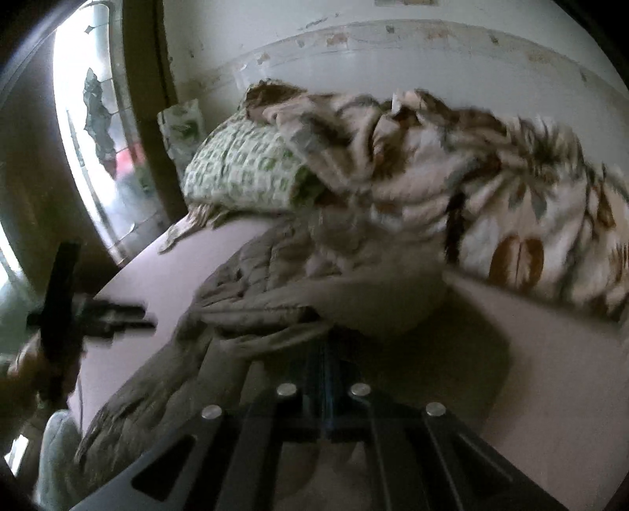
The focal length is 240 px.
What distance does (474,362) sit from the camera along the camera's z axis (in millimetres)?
280

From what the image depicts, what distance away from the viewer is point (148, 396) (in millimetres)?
267

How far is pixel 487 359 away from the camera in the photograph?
0.912ft

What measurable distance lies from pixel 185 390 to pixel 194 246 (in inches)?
17.63

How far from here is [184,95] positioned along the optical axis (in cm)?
77.5

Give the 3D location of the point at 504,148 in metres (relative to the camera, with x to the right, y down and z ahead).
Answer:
(0.385, -0.266, 0.332)

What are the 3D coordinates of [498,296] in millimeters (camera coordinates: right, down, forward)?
(351, 38, 373)

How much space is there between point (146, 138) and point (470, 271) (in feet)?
4.235

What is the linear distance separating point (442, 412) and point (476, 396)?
0.854 feet

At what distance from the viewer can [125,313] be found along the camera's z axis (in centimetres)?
26.0

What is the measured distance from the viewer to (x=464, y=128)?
36.8cm

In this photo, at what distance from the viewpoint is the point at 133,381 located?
0.929 feet

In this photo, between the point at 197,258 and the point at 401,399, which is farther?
the point at 197,258

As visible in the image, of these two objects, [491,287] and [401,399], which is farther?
[491,287]

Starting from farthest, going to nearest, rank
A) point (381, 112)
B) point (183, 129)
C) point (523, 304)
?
point (183, 129), point (381, 112), point (523, 304)

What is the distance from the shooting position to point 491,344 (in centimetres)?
29.8

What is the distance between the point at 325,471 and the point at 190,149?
1.149 metres

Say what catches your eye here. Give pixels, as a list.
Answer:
- hood [377, 303]
- window [93, 129]
